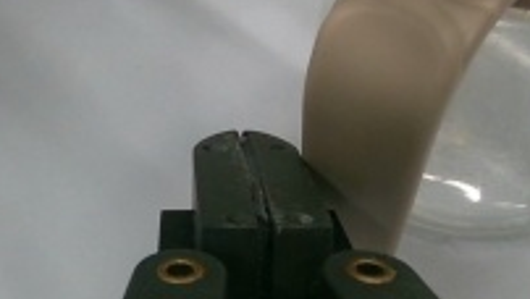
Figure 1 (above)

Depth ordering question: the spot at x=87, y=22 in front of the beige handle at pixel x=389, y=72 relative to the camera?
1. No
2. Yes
1.
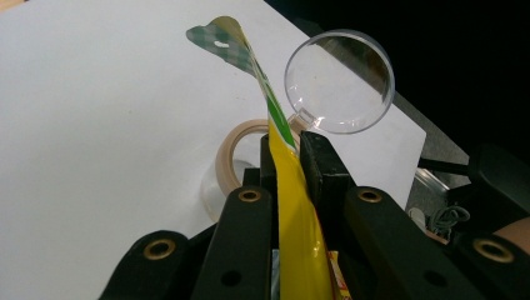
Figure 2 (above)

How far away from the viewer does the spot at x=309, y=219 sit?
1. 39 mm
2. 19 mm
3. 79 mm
3.
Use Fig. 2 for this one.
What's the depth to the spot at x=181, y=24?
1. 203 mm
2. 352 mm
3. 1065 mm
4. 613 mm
2.
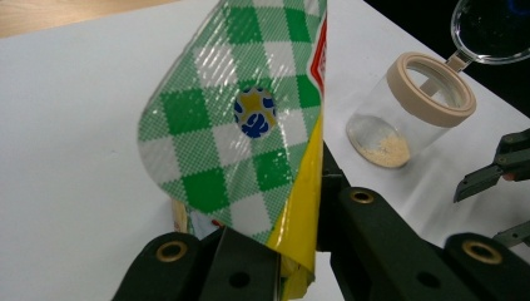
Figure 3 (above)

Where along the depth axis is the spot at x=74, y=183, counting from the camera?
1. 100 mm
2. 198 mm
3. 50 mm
2.
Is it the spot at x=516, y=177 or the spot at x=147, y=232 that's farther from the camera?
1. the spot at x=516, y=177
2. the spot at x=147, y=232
1.
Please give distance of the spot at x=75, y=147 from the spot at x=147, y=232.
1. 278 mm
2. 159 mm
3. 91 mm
3.
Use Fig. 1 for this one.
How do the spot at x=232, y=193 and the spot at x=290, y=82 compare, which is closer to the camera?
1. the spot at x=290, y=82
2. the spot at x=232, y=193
2.
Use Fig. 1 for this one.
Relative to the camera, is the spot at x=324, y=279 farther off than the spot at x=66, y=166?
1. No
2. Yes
1.
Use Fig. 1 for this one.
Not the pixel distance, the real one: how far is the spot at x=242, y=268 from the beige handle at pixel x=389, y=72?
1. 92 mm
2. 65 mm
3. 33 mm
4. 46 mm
3.
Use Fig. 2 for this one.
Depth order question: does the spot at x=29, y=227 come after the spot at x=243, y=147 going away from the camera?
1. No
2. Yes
1.
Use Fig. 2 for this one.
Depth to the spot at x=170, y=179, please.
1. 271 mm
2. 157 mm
1.
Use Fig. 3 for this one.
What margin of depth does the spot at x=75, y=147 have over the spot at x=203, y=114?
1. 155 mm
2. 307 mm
1.
